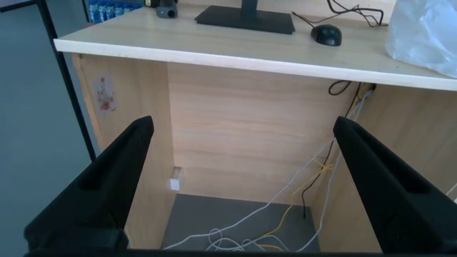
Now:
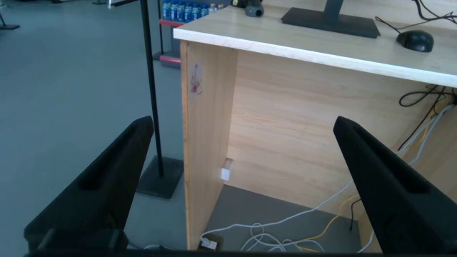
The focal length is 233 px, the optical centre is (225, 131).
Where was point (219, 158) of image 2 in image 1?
[165, 170]
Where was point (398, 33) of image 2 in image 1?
[312, 27]
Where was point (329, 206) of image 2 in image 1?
[282, 198]
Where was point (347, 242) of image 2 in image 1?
[302, 230]
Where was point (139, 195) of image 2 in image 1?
hidden
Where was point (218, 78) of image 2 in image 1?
[142, 88]
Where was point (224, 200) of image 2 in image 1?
[178, 210]
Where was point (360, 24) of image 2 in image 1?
[276, 20]
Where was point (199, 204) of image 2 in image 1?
[145, 223]
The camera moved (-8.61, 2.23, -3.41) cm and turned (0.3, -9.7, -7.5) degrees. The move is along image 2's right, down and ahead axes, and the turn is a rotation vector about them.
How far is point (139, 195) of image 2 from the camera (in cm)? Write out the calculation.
Match in image 1: hidden, so can't triangulate
Depth: about 128.1 cm
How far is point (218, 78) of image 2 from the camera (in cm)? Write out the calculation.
Match in image 1: (142, 88)
Lens distortion: small
Without the rotation = (142, 88) rotated by (-0.3, 9.7, 7.5) degrees = (190, 84)
Shift in x = 190 - 218 = -28 px
Pixels from centre = 190 - 225 = -35 px
Depth = (focal length * move right - pixels from centre * move ahead) / shift = (233 * (-8.61) - (-35) * (-3.41)) / (-28) = (-2006.13 - 119.35) / (-28) = -2125.48 / (-28) = 75.9 cm
